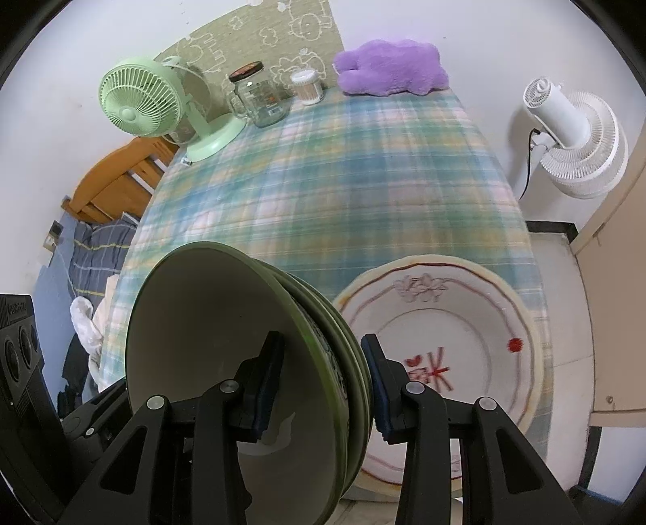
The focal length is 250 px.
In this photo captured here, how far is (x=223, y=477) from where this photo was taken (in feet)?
0.132

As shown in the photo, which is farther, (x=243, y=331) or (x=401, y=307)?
(x=401, y=307)

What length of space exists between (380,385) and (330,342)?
0.078 ft

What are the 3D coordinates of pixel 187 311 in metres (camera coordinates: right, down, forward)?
(-0.070, 0.018, 0.117)

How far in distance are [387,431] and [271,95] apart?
52.2 centimetres

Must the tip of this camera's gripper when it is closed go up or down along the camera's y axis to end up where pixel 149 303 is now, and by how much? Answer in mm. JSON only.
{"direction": "up", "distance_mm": 23}

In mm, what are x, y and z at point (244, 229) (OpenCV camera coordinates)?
(-107, -65, 333)

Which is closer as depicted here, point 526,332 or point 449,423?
point 449,423

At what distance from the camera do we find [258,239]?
0.318 meters

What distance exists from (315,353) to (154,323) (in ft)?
0.317

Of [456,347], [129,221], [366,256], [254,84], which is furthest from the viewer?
[129,221]

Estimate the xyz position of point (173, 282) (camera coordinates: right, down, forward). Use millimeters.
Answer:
(-71, 3, 104)

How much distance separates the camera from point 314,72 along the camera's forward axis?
1.244 ft

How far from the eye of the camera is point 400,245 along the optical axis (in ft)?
0.844

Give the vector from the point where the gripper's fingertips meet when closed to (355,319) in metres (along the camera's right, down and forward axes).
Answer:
(0.025, -0.004, 0.061)

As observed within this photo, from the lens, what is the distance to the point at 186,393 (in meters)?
0.118

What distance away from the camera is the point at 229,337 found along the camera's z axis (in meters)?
0.127

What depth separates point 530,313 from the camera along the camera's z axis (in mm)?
186

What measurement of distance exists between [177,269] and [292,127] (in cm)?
42.1

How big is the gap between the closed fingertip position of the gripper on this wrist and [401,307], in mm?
94

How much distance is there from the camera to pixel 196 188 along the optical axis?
0.422m

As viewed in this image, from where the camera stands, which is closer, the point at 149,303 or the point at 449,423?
the point at 449,423

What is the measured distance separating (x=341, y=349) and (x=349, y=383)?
0.038 ft

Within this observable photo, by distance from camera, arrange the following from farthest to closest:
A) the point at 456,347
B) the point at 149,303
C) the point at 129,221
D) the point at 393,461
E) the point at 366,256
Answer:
1. the point at 129,221
2. the point at 366,256
3. the point at 456,347
4. the point at 393,461
5. the point at 149,303

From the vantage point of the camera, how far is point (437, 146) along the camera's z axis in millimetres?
300

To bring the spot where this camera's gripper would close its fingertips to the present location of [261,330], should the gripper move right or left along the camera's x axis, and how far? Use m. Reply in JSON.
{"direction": "left", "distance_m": 0.031}

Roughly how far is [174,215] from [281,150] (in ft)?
0.783
